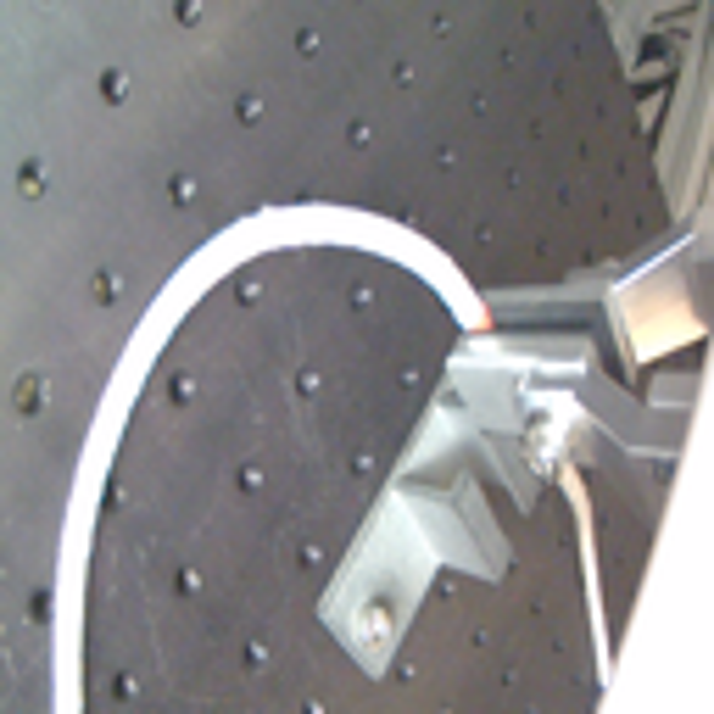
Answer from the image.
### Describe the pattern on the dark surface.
The dark surface has a regular grid of round holes.

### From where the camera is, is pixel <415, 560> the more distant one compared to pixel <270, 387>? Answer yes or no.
Yes.

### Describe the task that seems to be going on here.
A cable seems to be being routed or fitted into a metal fixture on a board.

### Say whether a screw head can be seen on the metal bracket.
Yes, a shiny screw head is visible on the bracket.

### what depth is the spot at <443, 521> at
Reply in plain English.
The depth is 154 mm.

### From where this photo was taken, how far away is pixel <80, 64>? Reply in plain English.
The depth is 114 mm.

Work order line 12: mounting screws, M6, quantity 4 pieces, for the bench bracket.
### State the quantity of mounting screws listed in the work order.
4 pieces

